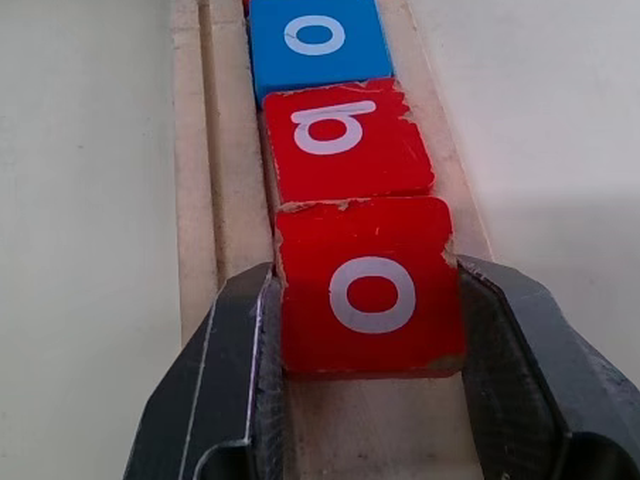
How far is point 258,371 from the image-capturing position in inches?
2.65

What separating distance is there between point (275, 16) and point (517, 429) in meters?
0.105

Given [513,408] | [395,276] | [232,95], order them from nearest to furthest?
[513,408] → [395,276] → [232,95]

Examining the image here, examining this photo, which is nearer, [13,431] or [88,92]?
[13,431]

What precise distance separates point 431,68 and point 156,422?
4.34 inches

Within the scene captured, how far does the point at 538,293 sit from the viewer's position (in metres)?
0.078

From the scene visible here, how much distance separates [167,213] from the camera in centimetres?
11.7

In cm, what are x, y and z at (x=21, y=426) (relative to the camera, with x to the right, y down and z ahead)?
(-5.3, 3.3, 9.6)

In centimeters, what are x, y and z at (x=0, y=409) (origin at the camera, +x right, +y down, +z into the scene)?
(-5.7, 3.0, 9.7)

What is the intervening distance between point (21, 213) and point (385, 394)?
0.278 ft

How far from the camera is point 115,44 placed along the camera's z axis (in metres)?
0.142

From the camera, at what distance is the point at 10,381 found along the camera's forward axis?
0.326ft

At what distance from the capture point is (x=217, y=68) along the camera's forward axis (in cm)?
13.2

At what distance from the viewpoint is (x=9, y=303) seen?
10.7 centimetres

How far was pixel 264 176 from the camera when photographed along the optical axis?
0.118 meters

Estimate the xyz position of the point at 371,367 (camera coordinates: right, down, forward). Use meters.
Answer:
(0.008, 0.020, 0.086)

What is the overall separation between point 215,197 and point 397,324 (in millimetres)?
48

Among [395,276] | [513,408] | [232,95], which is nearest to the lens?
[513,408]

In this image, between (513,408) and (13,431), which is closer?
(513,408)

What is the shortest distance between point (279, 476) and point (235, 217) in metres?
0.052

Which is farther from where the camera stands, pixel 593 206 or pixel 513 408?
pixel 593 206

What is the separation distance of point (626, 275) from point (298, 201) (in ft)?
0.224

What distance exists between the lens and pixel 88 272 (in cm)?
11.1
